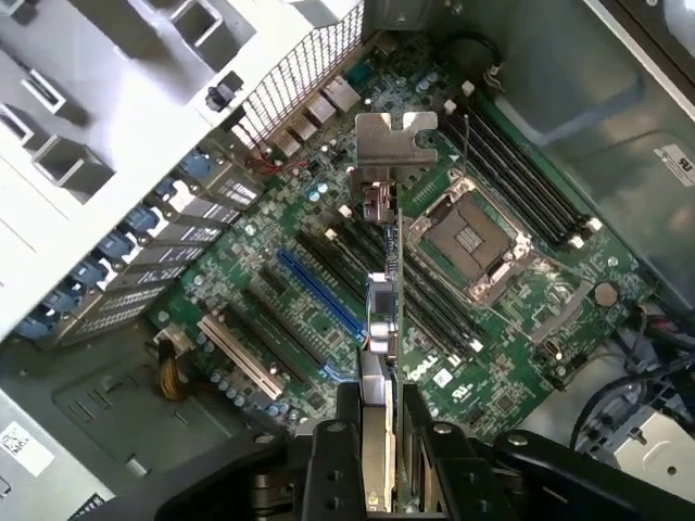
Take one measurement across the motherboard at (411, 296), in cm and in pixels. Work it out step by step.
True span ≈ 29.0 cm
Edge pixels: (268, 170), (535, 406)
Span in the image = √((535 − 268)² + (406 − 170)²) = 356 px
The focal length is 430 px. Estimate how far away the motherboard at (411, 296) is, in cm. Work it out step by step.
Distance = focal length × true span ÷ span in the image = 430 × 29.0 ÷ 356 = 35.0 cm
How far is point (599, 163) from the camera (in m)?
0.297
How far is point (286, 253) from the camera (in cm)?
33.6
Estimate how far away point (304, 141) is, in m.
0.329
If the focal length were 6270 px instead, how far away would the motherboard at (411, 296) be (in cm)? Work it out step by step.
Distance = focal length × true span ÷ span in the image = 6270 × 29.0 ÷ 356 = 510.8 cm
